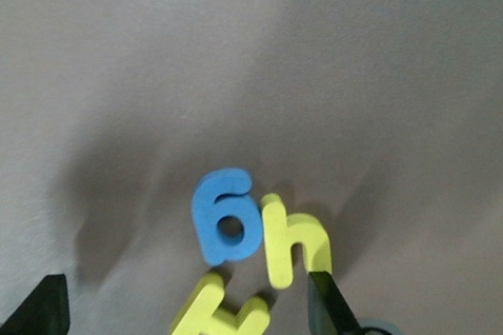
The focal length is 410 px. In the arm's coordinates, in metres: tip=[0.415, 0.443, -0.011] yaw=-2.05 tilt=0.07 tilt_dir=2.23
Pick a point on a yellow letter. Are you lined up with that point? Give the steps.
Yellow letter: pixel (200, 317)
Spot straight below the gripper: (189, 278)
Gap right in the image ≈ 0.005 m
Gap up in the image ≈ -0.005 m
Image right, in the arm's axes = (cos(yaw), sin(yaw)) = (cos(-2.05), sin(-2.05)) = (-0.461, -0.887)
Image up, in the arm's axes = (-sin(yaw), cos(yaw)) = (0.887, -0.461)
Move = gap right × image right + gap up × image up = 0.005 × (-0.461, -0.887) + (-0.005) × (0.887, -0.461) = (-0.007, -0.002) m
Target = tip + move = (0.415, 0.443) + (-0.007, -0.002) = (0.408, 0.441) m
Length of the move = √((-0.007)² + (-0.002)²) = 0.007 m
Lined up (within 0.02 m)? 0.007 < 0.02, so yes
